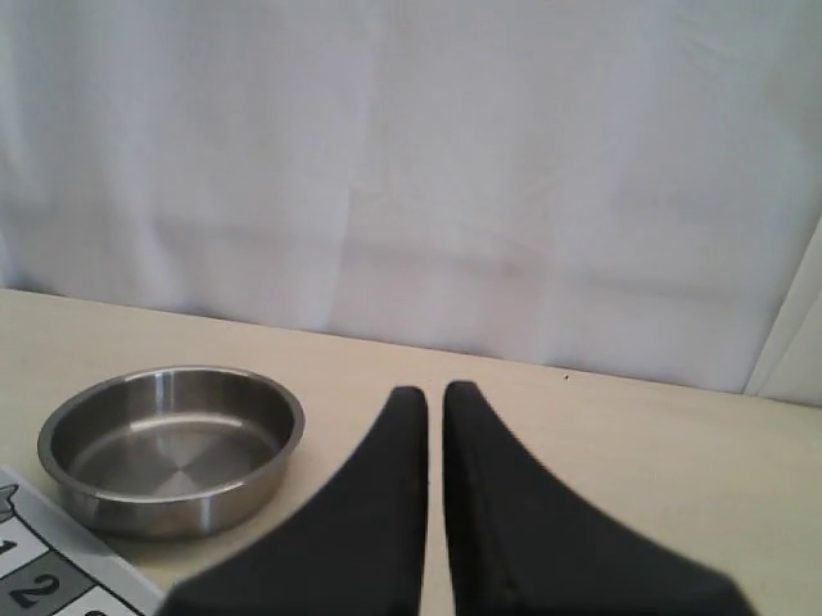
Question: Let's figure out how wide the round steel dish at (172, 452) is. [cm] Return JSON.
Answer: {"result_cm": 16.1}

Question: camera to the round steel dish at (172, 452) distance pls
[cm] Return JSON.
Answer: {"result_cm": 49.8}

